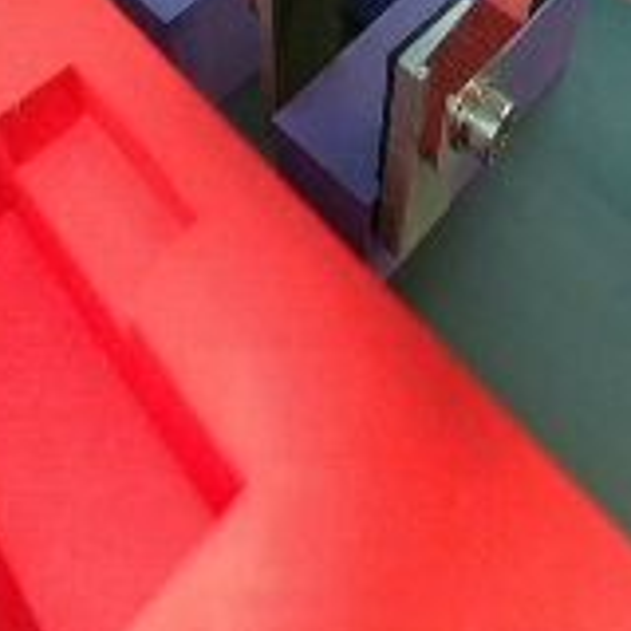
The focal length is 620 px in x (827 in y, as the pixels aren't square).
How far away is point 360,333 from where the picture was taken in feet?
0.297

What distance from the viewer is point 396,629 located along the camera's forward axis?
0.241ft

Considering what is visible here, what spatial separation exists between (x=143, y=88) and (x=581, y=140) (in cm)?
12.9

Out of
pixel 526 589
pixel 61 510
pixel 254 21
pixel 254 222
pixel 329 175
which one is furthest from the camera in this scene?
pixel 254 21

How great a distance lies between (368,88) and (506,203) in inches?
1.78

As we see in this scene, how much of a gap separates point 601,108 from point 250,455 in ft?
0.500

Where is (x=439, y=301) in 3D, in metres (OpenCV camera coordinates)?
(0.031, -0.003, 0.157)

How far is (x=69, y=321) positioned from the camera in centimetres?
14.7

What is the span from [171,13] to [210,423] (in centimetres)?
10.6

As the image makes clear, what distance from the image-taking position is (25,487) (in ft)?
0.426

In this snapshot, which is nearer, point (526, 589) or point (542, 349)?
point (526, 589)

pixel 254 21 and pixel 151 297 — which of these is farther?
pixel 254 21

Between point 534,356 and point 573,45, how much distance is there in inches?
3.64

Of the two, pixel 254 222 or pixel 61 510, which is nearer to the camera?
pixel 254 222

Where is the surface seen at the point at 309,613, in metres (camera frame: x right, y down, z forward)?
(-0.001, 0.027, 0.074)

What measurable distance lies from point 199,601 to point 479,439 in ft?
0.128

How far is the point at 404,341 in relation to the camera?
0.090m

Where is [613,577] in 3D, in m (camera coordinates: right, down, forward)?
(0.036, 0.024, 0.075)

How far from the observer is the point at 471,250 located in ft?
0.536

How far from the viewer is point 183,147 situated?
10.7 centimetres

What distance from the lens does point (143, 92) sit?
0.113 m

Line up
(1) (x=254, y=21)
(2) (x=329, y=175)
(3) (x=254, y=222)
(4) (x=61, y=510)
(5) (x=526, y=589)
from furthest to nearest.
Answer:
(1) (x=254, y=21) → (2) (x=329, y=175) → (4) (x=61, y=510) → (3) (x=254, y=222) → (5) (x=526, y=589)

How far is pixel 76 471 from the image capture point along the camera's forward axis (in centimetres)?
13.1
